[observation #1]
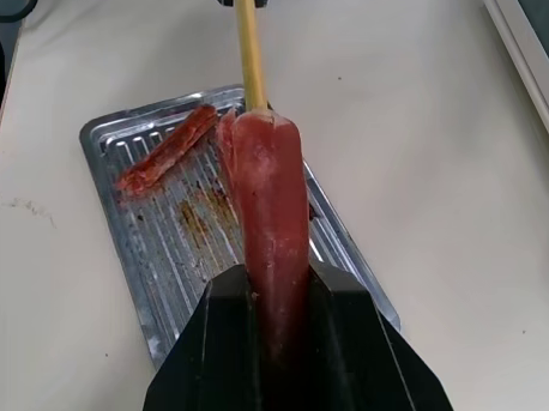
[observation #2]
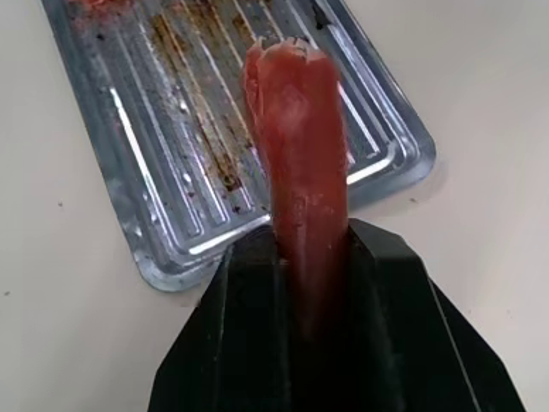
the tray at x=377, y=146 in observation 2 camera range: 26.0 centimeters
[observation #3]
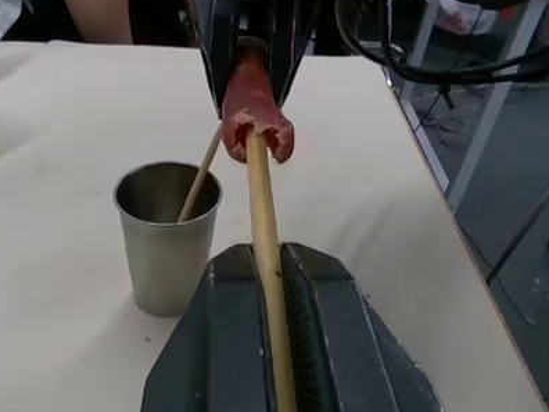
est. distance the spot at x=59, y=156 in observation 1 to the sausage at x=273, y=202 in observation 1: 29.3 centimeters
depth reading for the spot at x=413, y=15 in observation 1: 44.3 centimeters
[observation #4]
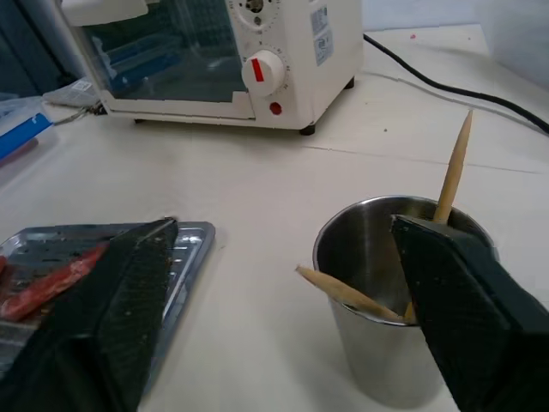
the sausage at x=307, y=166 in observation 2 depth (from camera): 9.0 centimeters
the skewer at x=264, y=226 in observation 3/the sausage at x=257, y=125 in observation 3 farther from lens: the sausage
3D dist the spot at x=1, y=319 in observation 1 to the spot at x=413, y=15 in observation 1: 41.0 centimeters
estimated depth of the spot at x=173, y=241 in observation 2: 24.5 centimeters
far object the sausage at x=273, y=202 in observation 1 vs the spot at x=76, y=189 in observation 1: the spot at x=76, y=189 in observation 1
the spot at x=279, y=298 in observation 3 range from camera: 8.4 centimeters
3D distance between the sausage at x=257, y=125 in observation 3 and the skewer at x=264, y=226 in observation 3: 3.7 centimeters
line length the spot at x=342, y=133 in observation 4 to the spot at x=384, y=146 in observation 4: 5.6 centimeters
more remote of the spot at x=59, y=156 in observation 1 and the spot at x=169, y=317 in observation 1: the spot at x=59, y=156 in observation 1
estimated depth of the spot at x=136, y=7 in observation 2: 28.9 centimeters
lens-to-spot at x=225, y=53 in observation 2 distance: 28.0 centimeters
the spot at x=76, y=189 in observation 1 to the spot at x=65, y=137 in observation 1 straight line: 4.9 centimeters
